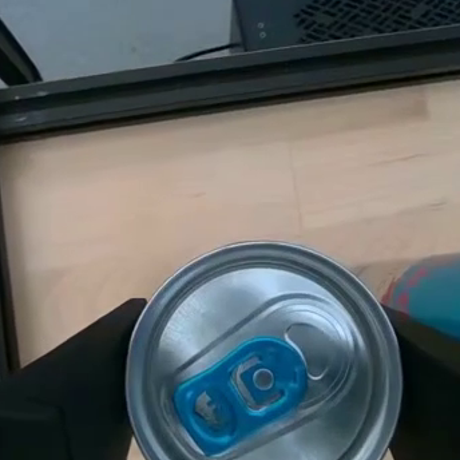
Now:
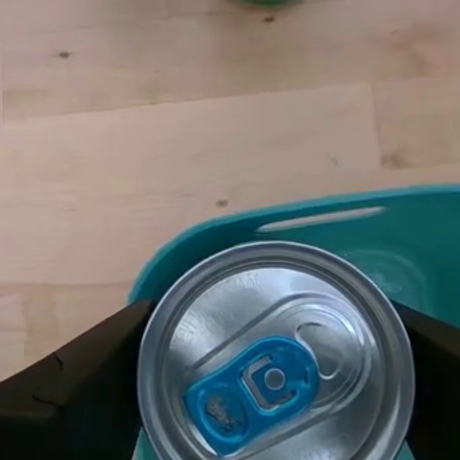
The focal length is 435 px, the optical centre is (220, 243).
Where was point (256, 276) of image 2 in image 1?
moved
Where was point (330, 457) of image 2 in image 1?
moved
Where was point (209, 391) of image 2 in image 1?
moved
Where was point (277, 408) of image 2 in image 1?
moved
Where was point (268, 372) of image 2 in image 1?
moved
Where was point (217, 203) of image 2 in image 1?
out of view
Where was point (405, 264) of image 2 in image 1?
out of view
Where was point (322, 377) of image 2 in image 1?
moved
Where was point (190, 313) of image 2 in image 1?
moved
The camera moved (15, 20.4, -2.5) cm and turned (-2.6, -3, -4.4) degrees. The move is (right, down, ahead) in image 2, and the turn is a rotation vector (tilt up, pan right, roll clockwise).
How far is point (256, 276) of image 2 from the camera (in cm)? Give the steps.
In image 1: it moved, so can't triangulate
Depth by eye ≈ 8.6 cm
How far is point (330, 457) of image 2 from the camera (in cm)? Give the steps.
In image 1: it moved, so can't triangulate
Depth by eye ≈ 8.0 cm
